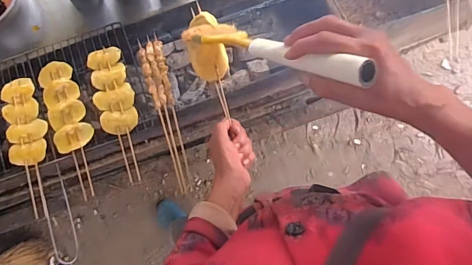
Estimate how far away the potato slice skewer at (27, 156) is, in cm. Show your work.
Opposite edges: (18, 79), (39, 217)
True size ≈ 24.7 cm
Apparent size = √((39 - 18)² + (217 - 79)²) = 140 px
Focal length ≈ 370 px
Distance from the camera = focal length × true size / apparent size = 370 × 24.7 / 140 = 65.3 cm
